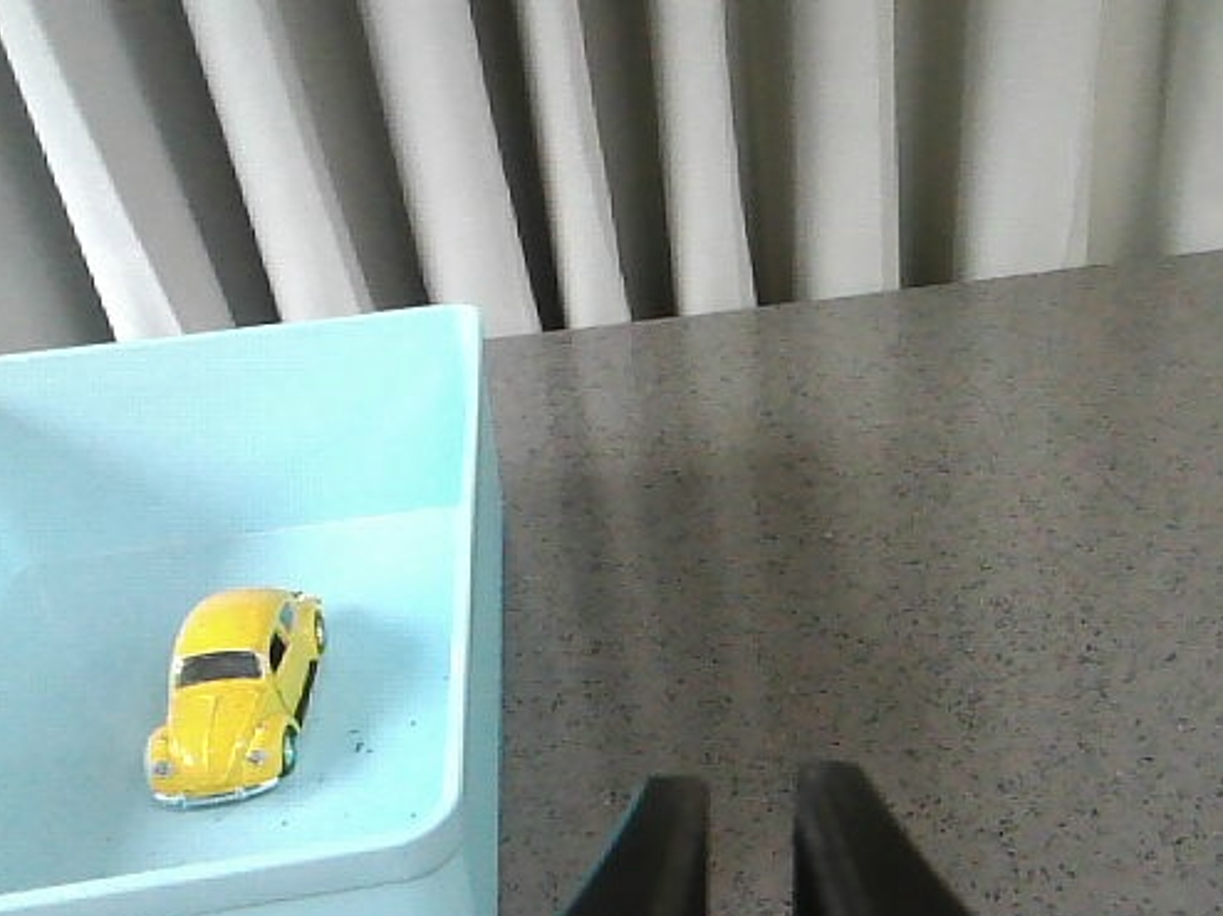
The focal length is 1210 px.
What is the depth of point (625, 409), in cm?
66.1
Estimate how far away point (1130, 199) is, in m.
0.762
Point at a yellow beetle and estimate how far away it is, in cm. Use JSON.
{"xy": [248, 644], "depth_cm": 45.0}
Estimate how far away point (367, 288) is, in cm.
74.0
